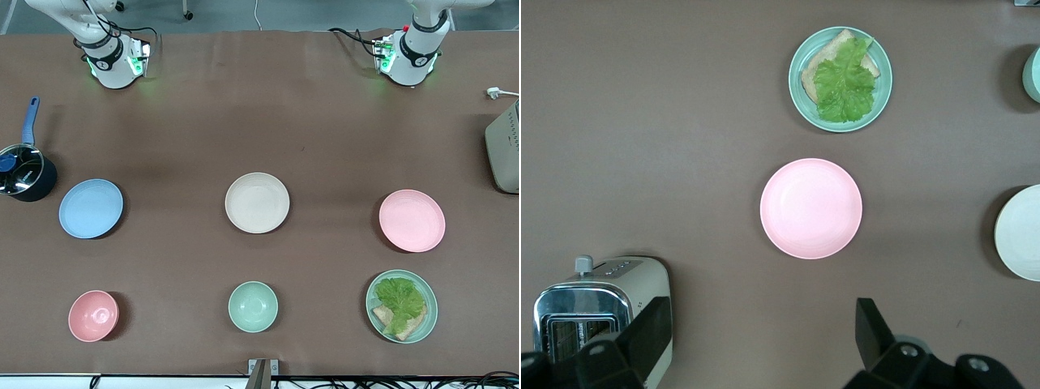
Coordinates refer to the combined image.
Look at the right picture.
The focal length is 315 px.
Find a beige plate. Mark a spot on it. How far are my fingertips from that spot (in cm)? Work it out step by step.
Where the fingertips would meet: at (763, 316), depth ≈ 16.4 cm
Beige plate: at (1020, 233), depth ≈ 63.7 cm
Forward = object depth − fingertip depth = 63.7 − 16.4 = 47.3 cm
Right of the fingertips ≈ 49.5 cm
Down from the fingertips ≈ 1.1 cm
Distance = √(forward² + right² + down²) = √(47.3² + 49.5² + 1.1²) = 68.5 cm
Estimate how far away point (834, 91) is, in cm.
59.5
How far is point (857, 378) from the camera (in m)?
0.085
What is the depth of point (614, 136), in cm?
62.5
